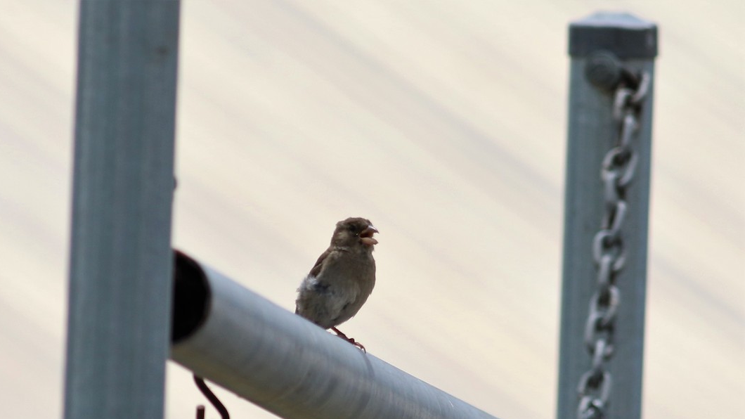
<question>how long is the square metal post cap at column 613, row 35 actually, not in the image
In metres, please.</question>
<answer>0.080 m</answer>
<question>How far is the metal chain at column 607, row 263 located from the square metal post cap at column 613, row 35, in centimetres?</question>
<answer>21.5 cm</answer>
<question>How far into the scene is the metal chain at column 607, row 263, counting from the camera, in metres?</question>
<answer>1.842 m</answer>
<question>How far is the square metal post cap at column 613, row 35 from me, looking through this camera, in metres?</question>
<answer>1.890 m</answer>
